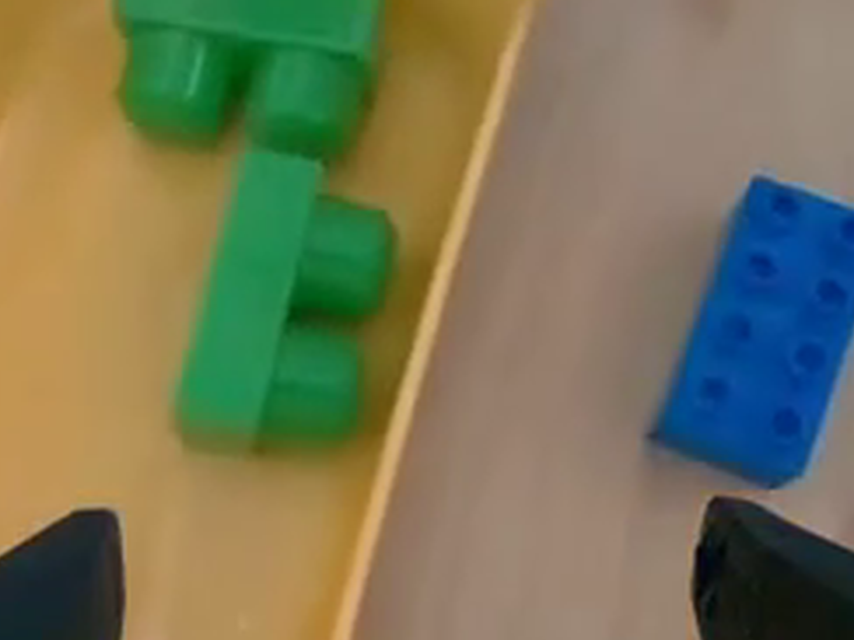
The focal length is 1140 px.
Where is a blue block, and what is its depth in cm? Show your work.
Pixel: (768, 333)
Edge pixels: (723, 470), (823, 198)
Size in pixels = √((823 - 723)² + (470 - 198)²) = 290 px
Physical size ≈ 6.8 cm
Distance from the camera = focal length · physical size / size in pixels = 1140 · 6.8 / 290 = 26.7 cm
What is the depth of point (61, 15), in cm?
29.7
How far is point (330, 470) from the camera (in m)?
0.27
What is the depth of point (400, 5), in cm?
27.5
